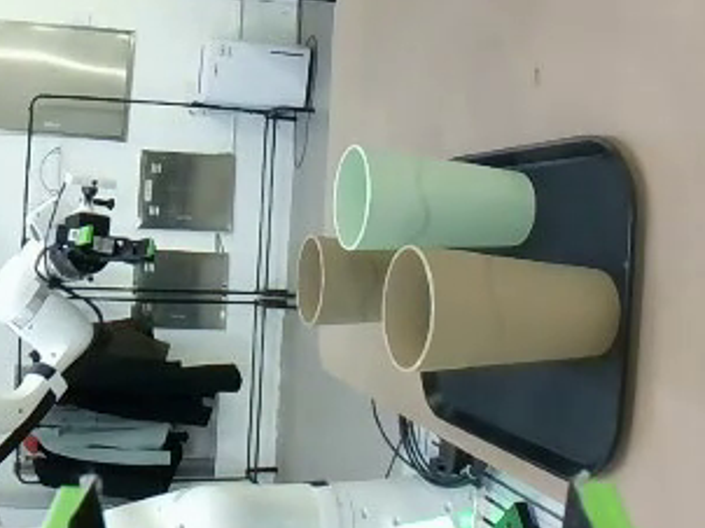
Judging from the image, the tan cup at pixel <458, 309> is about 17.4 centimetres long.
From the image, the width of the tan cup at pixel <458, 309> is estimated at 7.1 centimetres.
The actual distance between the tan cup at pixel <458, 309> and the black tray at pixel <556, 414> is close to 18.6 centimetres.
Of the black tray and the tan cup at pixel <458, 309>, the camera is farther from the black tray.
